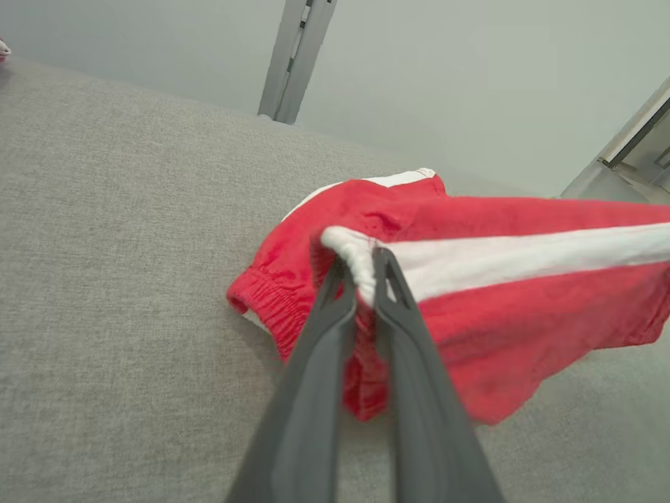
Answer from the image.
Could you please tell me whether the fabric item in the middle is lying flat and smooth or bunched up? Bunched up
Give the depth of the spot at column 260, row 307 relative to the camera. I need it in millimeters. The z-distance from the camera to the spot at column 260, row 307 is 168 mm.
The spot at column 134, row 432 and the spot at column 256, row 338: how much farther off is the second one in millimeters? The distance from the camera to the spot at column 256, row 338 exceeds that to the spot at column 134, row 432 by 44 mm.
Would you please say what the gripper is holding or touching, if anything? A red and white piece of fabric
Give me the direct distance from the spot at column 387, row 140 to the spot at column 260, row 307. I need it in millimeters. The Euclidean distance from the spot at column 387, row 140 to the spot at column 260, row 307 measures 687 mm.
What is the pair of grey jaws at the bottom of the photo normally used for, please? Gripping and picking things up
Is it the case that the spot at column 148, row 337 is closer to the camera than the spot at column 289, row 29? Yes
